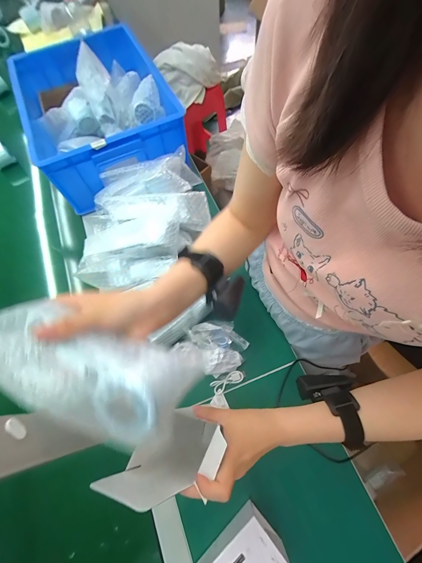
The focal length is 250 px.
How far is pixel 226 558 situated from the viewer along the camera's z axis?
1.004 ft

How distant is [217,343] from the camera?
0.471 m

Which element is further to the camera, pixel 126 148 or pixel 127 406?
pixel 126 148

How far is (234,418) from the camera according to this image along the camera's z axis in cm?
29.5

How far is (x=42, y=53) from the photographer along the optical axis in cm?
69.7

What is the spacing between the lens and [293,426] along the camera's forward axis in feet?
0.945

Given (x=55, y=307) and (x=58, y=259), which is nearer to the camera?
(x=55, y=307)

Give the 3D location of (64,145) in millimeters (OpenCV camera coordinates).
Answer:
(-348, -320, 610)

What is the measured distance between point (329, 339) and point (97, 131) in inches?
30.36

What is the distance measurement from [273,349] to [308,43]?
1.499 ft

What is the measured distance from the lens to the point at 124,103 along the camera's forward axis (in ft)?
2.217

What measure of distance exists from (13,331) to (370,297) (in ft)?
1.051

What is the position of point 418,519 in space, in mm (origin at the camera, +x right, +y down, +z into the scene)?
(625, 720, 701)

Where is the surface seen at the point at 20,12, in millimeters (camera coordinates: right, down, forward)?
(-668, -935, 926)

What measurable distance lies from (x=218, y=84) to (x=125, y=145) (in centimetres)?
103.5

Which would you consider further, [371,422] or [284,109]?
[371,422]

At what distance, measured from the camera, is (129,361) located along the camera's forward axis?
0.685 feet

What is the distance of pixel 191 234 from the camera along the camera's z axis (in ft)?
1.881

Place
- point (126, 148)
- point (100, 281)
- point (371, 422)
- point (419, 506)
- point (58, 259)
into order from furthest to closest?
1. point (419, 506)
2. point (58, 259)
3. point (126, 148)
4. point (100, 281)
5. point (371, 422)

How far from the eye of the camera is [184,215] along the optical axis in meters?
0.493

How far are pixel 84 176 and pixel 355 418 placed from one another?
0.687 m

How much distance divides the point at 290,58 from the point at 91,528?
768mm

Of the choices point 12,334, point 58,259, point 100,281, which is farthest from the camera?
point 58,259
